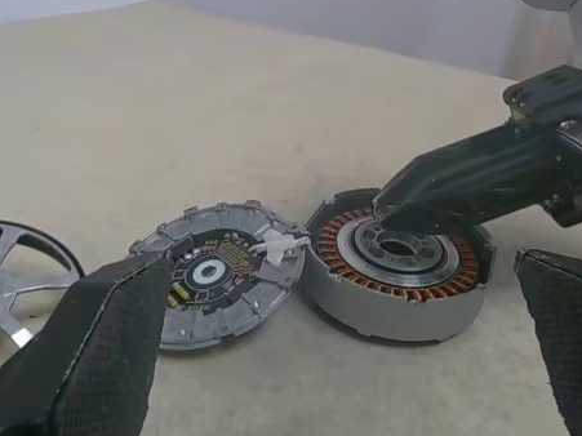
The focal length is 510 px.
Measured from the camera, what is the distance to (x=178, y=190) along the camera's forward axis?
314 mm

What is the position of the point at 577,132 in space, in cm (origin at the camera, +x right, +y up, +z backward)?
(10.6, 3.2, -18.6)

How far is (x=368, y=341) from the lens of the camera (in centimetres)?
21.8

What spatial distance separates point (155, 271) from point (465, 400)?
0.150 metres

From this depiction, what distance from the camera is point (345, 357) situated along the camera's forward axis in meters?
0.210

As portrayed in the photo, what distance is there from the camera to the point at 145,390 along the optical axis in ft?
0.278

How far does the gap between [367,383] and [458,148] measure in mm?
104

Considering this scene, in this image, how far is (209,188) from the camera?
31.8 centimetres

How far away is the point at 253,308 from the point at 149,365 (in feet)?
0.393

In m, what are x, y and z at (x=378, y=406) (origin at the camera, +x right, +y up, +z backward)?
(0.033, -0.071, -0.190)

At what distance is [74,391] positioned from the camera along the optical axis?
61mm

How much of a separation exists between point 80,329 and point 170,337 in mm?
139

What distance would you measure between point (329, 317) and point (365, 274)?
27 mm

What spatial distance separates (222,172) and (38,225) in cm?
11.7

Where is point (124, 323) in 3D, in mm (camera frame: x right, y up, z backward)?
(-25, -16, -77)

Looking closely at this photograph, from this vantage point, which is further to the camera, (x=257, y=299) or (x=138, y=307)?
(x=257, y=299)

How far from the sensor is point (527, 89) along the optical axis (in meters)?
0.208

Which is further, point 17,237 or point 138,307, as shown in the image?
point 17,237

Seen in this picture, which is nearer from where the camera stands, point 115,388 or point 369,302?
point 115,388

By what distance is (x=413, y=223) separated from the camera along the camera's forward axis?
0.735 ft

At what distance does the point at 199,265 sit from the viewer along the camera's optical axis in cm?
23.4
